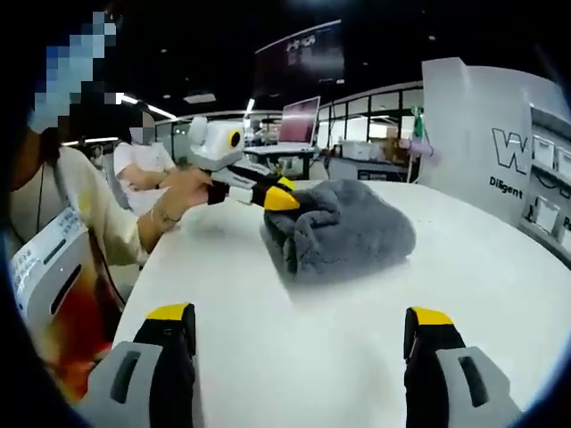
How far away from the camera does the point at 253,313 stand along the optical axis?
162 millimetres

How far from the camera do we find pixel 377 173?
2.224 m

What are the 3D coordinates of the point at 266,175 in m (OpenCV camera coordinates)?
(-0.049, -0.078, 0.302)

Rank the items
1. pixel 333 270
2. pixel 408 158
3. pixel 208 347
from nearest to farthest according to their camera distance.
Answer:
1. pixel 208 347
2. pixel 333 270
3. pixel 408 158

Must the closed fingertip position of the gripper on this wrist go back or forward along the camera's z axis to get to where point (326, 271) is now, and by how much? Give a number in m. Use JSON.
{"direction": "forward", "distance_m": 0.067}

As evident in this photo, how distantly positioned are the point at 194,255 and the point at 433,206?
70.4 cm

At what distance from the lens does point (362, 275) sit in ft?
0.719

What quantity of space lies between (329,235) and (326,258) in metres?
0.026

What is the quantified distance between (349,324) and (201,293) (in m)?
0.156

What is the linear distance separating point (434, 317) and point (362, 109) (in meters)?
5.179

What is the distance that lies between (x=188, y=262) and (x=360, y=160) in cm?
234.2

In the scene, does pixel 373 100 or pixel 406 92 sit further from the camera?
pixel 373 100

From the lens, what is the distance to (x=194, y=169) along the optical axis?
252 mm

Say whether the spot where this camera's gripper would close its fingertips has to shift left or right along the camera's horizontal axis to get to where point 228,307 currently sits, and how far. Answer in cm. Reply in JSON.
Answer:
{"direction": "left", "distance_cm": 7.8}

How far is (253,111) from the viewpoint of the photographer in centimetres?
517.2

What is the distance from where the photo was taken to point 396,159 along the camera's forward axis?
2.410 metres

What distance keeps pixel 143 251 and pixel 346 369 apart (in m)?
0.396

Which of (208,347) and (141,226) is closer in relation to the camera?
(208,347)

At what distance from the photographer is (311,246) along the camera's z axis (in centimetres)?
18.7

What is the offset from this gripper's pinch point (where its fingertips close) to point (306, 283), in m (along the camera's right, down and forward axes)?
(0.000, 0.014, 0.077)

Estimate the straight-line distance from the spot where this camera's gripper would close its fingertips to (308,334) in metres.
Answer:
0.044

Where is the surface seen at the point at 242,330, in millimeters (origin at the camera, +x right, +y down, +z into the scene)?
(-47, 95, 142)

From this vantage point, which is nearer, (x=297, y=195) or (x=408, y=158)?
(x=297, y=195)

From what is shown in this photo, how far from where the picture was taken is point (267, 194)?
0.804 ft

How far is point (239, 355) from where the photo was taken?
0.385 ft

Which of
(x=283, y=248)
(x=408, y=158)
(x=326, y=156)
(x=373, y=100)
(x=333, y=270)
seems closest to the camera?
(x=333, y=270)

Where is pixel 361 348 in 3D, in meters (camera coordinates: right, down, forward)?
(0.055, 0.106, 0.126)
